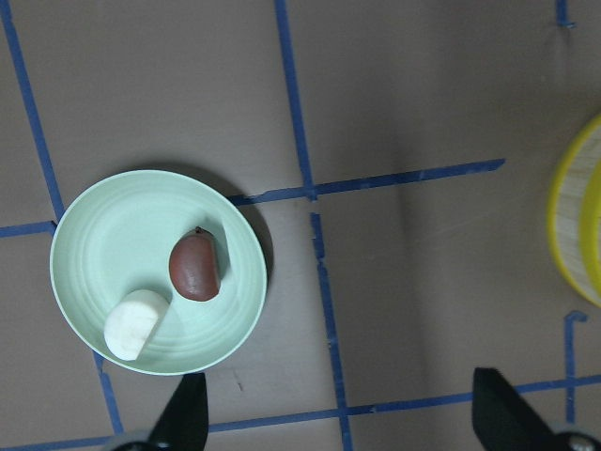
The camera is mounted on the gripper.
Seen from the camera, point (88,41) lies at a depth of 386 millimetres.
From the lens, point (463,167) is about 409 millimetres away.
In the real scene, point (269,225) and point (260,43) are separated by 165 millimetres, point to point.
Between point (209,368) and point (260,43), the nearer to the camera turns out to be point (260,43).
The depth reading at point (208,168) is 409 millimetres.
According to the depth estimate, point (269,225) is 421 millimetres from the camera.
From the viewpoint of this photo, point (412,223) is 421 millimetres away.
